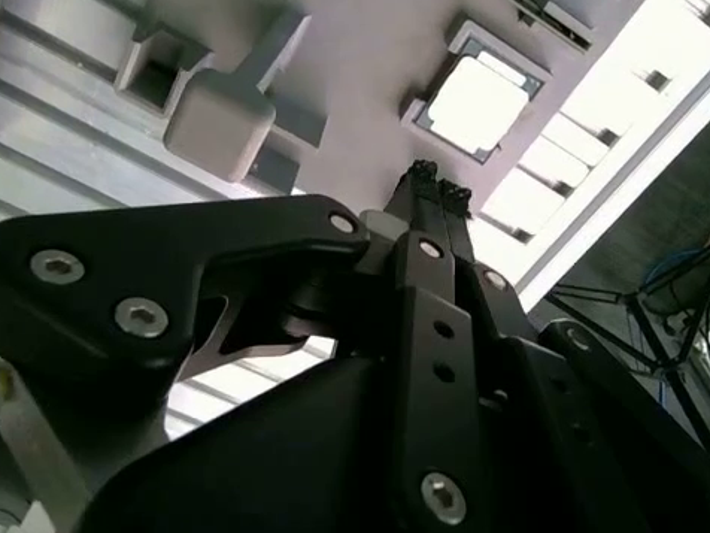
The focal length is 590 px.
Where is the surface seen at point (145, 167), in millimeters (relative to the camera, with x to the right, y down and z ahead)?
(-128, -60, 365)

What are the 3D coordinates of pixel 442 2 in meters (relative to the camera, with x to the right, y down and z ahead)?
(0.044, -0.134, 0.294)

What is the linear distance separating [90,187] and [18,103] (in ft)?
0.200

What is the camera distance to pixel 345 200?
1.190ft

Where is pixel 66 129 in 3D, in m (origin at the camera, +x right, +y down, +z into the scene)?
(-0.171, -0.081, 0.354)

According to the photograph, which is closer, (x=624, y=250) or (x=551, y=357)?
(x=551, y=357)

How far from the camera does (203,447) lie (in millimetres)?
66

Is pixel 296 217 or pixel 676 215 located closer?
pixel 296 217

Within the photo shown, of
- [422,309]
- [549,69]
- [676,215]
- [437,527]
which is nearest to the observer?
[437,527]

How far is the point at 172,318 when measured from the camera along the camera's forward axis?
7.7 cm

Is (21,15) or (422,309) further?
(21,15)

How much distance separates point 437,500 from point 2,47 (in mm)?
364

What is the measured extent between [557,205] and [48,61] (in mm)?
308

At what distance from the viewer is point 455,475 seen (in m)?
0.067

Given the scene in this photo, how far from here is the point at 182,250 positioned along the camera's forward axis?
3.48 inches

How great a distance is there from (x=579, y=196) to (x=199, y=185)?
235mm

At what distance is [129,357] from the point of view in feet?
0.228

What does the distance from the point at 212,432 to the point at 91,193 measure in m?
0.350

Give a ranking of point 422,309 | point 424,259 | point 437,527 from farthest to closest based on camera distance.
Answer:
point 424,259 > point 422,309 > point 437,527

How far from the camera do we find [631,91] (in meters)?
0.320

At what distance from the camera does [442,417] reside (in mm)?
75

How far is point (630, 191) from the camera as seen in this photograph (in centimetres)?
35.4
